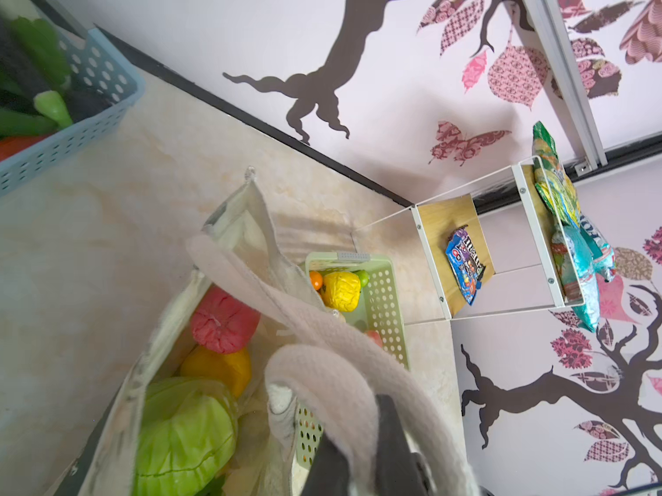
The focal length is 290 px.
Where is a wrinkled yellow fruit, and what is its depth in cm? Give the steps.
Position in the image: (340, 287)
Edges: (322, 286), (359, 295)
Size in the image = √((359 - 322)² + (295 - 286)²) = 38 px
Actual size ≈ 6.5 cm
Depth = focal length × actual size / size in the image = 290 × 6.5 / 38 = 49.6 cm
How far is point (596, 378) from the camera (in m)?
0.663
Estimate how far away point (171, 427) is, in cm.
24.2
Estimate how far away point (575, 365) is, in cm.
69.3
